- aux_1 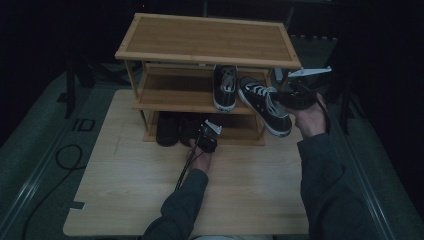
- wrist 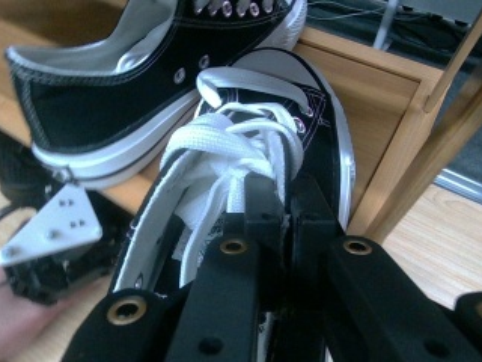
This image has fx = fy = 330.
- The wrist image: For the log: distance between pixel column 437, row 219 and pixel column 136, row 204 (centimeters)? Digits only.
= 36.5
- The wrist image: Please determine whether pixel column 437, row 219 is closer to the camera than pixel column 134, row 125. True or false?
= false
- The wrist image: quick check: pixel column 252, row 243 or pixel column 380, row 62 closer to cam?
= pixel column 252, row 243
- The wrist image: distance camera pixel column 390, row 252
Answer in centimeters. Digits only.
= 37.2
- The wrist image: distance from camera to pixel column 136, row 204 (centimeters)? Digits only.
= 19.2
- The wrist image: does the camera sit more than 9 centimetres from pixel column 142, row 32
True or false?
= true
